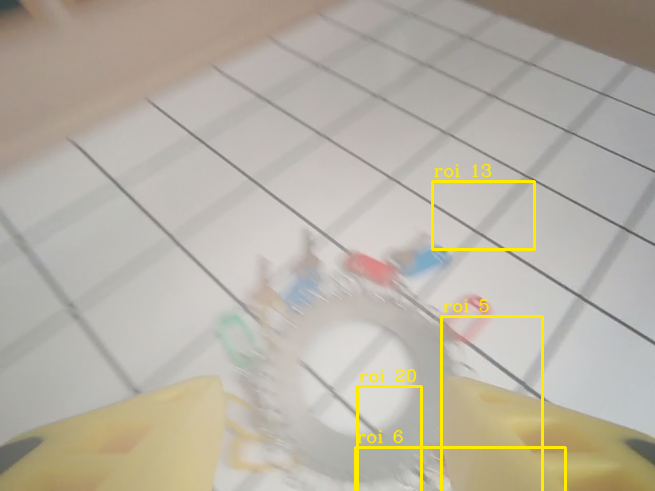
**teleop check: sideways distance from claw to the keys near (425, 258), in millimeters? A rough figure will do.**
right by 85

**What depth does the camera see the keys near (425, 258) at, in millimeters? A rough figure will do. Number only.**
358

